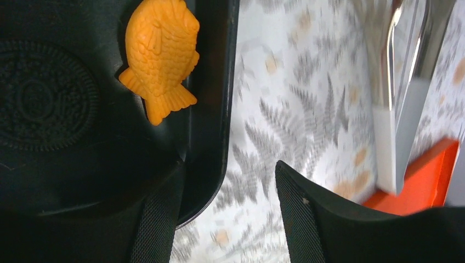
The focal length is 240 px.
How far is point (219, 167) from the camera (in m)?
0.14
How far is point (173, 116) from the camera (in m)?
0.14
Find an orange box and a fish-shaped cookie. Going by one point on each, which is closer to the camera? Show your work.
Orange box: at (428, 172), depth ≈ 39.1 cm
Fish-shaped cookie: at (163, 26), depth ≈ 10.6 cm
Compare the depths: 10.6 < 39.1
Closer: fish-shaped cookie
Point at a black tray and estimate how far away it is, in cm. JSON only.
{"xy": [62, 175], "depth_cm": 11.8}
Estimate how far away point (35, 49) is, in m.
0.10
